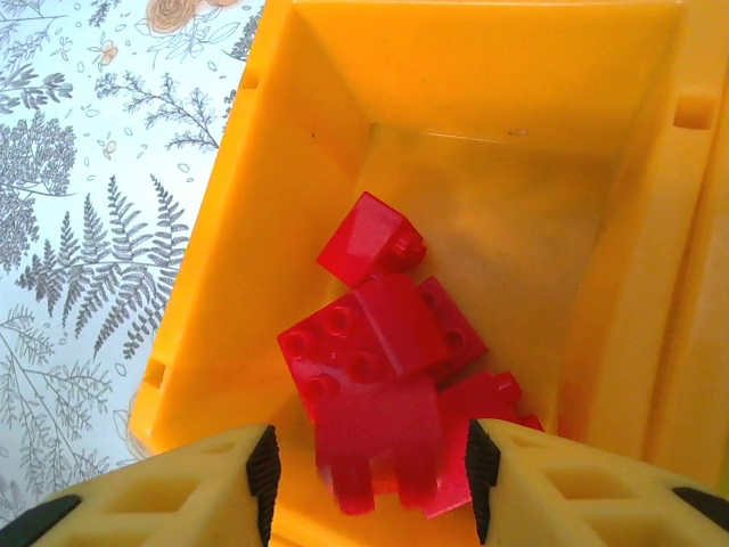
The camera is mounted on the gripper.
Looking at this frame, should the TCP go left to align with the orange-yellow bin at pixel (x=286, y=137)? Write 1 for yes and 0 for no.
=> 1
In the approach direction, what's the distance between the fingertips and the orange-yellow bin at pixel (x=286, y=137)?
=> Approximately 3.1in.
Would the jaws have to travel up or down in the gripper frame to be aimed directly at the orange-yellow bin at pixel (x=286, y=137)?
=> Up.
